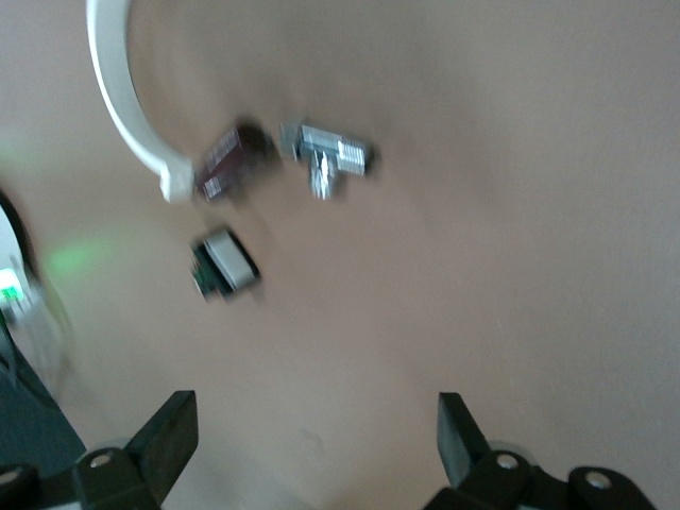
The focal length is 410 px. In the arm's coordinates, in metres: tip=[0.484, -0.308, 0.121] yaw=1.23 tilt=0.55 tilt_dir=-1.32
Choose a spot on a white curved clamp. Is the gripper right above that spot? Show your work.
White curved clamp: at (162, 162)
Spot straight below the gripper: (414, 289)
Offset right in the image ≈ -0.191 m
Offset up in the image ≈ 0.074 m
Image right, in the arm's axes = (cos(yaw), sin(yaw)) = (cos(1.23), sin(1.23)) = (0.334, 0.942)
Image up, in the arm's axes = (-sin(yaw), cos(yaw)) = (-0.942, 0.334)
Move = offset right × image right + offset up × image up = -0.191 × (0.334, 0.942) + 0.074 × (-0.942, 0.334) = (-0.134, -0.155) m
New position = tip + move = (0.484, -0.308) + (-0.134, -0.155) = (0.350, -0.463) m
Distance to move = √((-0.134)² + (-0.155)²) = 0.205 m
Lined up (within 0.02 m)? 0.205 ≥ 0.02, so no
